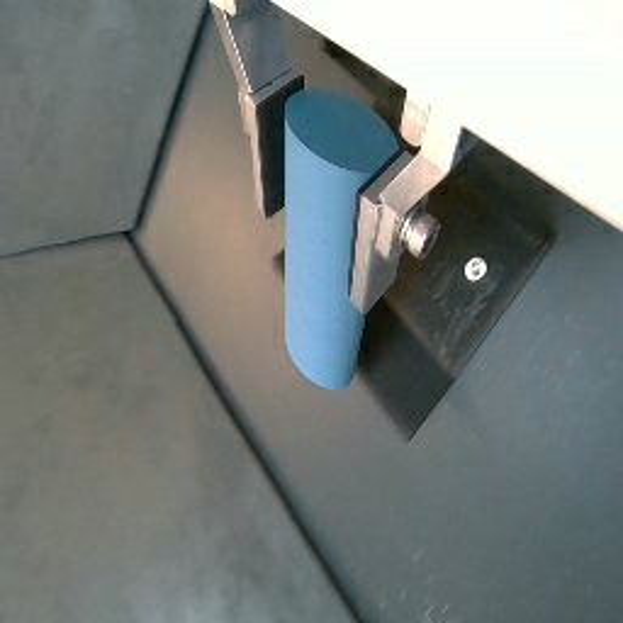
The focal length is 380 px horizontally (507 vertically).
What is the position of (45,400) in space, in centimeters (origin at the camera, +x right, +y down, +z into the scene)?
(-23.0, 5.9, 33.3)

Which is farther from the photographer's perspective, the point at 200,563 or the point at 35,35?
the point at 35,35

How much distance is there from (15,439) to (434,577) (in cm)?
34.4

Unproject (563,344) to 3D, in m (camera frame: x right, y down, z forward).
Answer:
(0.136, 0.013, 0.197)

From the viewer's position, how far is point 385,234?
10.8 cm

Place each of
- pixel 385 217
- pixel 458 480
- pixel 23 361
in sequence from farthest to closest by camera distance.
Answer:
pixel 23 361, pixel 458 480, pixel 385 217

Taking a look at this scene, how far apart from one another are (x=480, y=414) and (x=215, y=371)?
0.720ft

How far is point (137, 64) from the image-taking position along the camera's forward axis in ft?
1.059

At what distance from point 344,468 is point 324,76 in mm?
208

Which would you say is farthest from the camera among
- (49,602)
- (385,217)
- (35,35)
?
(35,35)

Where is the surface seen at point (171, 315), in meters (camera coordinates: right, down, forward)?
(-0.126, 0.003, 0.361)

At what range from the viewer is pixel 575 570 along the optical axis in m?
0.202

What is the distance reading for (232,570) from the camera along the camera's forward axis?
0.282 meters

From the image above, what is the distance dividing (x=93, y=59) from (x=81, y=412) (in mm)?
227

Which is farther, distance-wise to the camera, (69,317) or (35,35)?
(69,317)

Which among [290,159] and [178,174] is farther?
[178,174]

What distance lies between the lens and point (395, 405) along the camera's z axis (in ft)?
0.704

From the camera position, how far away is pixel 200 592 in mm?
277

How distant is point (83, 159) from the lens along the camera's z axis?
1.161ft

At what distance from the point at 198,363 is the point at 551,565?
0.278m

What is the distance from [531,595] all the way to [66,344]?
0.390 meters

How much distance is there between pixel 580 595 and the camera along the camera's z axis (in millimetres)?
201

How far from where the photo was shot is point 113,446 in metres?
0.317
